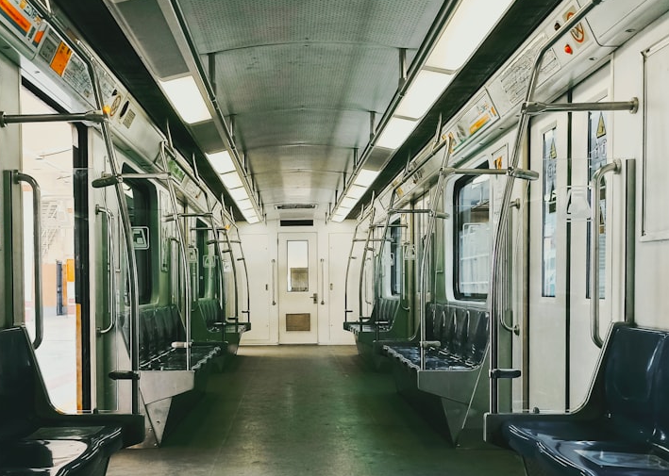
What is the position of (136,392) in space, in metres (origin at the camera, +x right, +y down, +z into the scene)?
(-1.07, 0.84, 3.49)

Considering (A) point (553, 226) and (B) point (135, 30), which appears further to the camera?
(A) point (553, 226)

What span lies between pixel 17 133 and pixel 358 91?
274 centimetres

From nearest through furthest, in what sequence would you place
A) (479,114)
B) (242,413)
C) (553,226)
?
(553,226), (479,114), (242,413)

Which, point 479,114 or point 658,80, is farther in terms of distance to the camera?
point 479,114

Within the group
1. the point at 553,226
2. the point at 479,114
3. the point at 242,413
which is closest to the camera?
the point at 553,226

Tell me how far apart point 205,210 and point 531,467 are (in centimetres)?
478

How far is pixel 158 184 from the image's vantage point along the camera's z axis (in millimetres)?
6100

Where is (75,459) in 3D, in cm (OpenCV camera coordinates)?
(-92, 79, 227)

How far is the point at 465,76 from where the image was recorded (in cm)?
493

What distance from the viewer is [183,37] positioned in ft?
10.8

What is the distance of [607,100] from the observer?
3401 millimetres

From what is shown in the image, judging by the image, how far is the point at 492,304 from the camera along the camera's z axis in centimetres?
332

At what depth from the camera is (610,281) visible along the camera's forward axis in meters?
3.22

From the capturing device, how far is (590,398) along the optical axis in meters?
2.90

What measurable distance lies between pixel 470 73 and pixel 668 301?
2645mm

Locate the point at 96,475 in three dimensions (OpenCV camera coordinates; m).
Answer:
(-1.05, 1.05, 2.82)

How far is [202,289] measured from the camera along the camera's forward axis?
335 inches

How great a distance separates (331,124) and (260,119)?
694 mm

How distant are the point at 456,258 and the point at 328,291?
6108mm

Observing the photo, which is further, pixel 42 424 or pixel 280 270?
pixel 280 270

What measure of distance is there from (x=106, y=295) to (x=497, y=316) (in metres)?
2.47

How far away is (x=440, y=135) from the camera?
5.28 m
